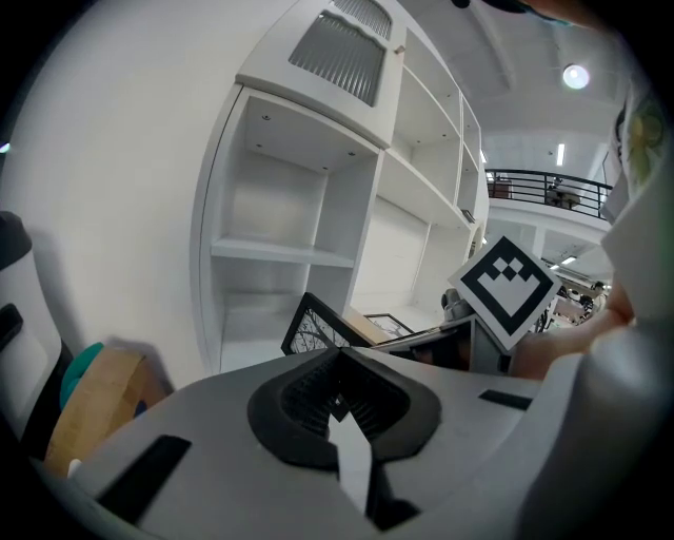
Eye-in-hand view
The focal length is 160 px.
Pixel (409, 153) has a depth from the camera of 0.626 m.
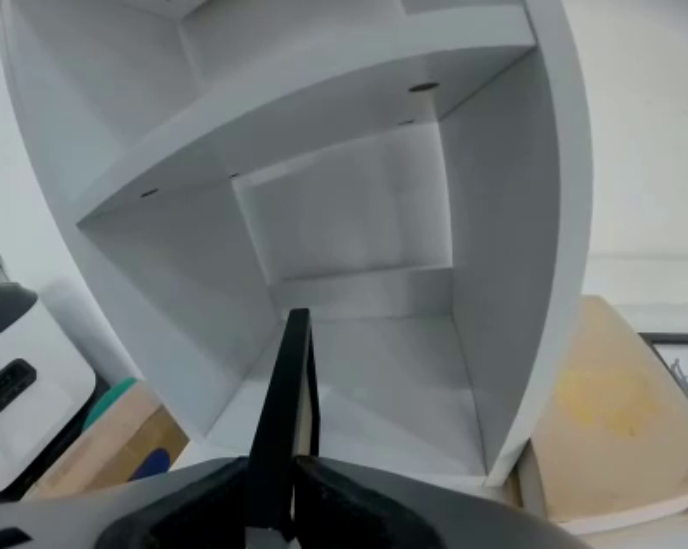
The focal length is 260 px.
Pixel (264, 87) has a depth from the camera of 0.089 m.
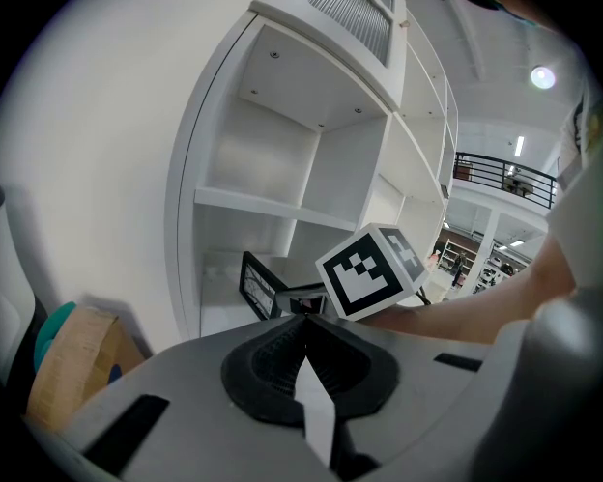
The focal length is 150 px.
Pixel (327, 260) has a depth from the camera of 0.133 m.
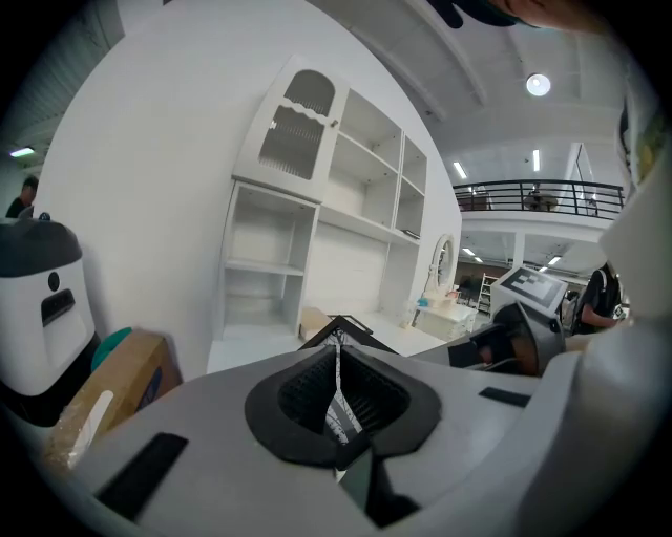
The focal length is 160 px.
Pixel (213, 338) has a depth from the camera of 0.405 m.
